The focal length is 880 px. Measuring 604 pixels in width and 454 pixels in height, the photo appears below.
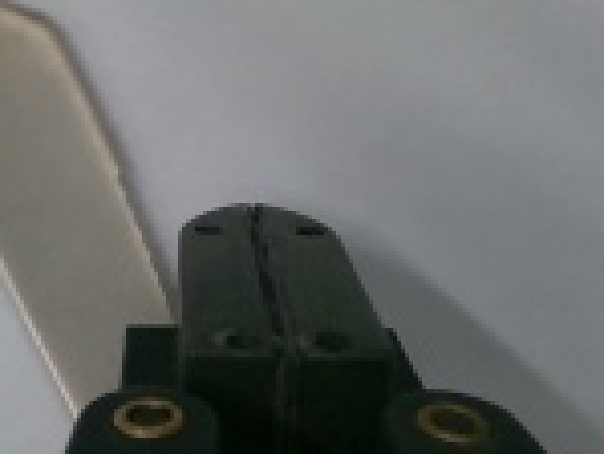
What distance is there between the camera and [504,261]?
0.367 feet

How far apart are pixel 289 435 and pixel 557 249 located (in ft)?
0.169

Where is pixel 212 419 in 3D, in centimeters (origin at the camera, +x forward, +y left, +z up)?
(6.8, 0.7, -1.5)

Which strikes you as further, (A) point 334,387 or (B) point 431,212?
(B) point 431,212

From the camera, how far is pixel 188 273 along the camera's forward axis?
82mm

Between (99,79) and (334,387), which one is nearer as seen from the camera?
(334,387)

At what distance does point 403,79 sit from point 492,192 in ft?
0.061

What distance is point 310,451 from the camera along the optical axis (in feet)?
0.246

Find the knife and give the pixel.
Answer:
[2,160]

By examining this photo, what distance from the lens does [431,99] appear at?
11.8 cm

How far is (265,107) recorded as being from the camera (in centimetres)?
11.8

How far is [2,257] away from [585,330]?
73 millimetres

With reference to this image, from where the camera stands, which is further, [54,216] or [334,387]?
[54,216]

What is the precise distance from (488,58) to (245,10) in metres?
0.033

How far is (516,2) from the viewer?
122mm

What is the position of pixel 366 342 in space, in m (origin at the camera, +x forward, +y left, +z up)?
(0.075, -0.005, -0.010)

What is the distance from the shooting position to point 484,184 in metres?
0.115

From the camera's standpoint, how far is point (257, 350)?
0.238ft
